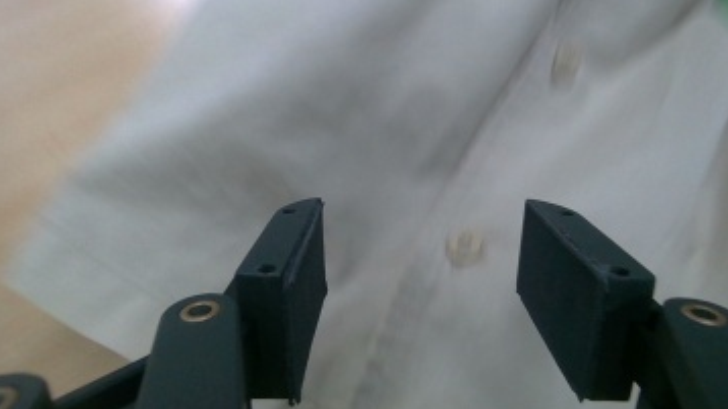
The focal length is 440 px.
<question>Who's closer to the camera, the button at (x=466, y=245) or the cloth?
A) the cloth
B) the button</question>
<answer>B)</answer>
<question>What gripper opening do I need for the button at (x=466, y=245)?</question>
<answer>1.2 cm.</answer>
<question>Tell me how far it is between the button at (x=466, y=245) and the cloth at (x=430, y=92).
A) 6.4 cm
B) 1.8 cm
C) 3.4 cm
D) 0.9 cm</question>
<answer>A)</answer>
